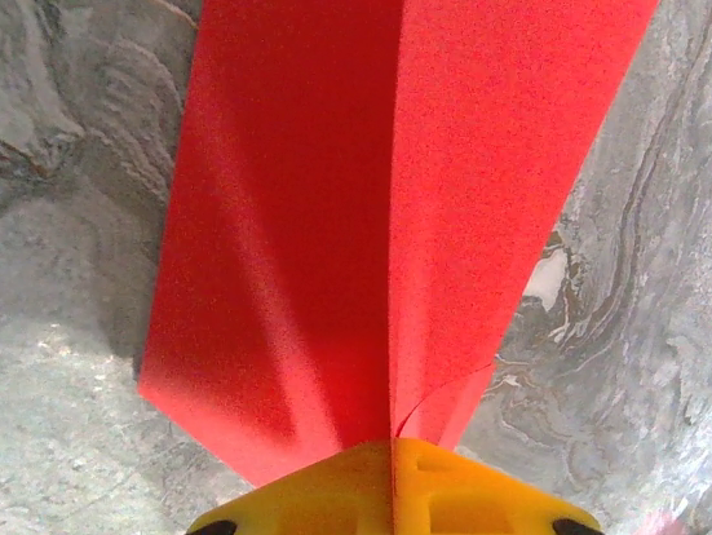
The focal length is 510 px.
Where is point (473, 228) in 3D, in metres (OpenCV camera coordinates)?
(0.027, -0.009, 0.114)

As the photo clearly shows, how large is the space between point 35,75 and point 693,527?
1.925 ft

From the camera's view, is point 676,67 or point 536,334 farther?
point 536,334

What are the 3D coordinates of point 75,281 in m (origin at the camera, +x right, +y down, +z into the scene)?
(-0.044, 0.002, 0.082)

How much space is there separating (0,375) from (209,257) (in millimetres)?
38

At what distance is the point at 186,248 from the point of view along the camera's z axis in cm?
8.5

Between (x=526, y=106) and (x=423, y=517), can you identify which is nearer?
(x=423, y=517)

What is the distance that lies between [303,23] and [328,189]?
26mm

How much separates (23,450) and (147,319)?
31mm

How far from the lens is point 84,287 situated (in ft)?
0.27

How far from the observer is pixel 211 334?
0.09 meters

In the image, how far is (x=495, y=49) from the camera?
0.10 metres

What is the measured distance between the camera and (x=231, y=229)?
86 mm

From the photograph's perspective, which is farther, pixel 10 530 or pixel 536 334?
pixel 536 334

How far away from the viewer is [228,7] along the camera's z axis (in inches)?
2.88

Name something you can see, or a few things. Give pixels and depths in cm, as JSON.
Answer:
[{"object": "paper", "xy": [390, 199], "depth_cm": 9.7}]

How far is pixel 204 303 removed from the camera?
9.0cm

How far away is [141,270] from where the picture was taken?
0.09 m
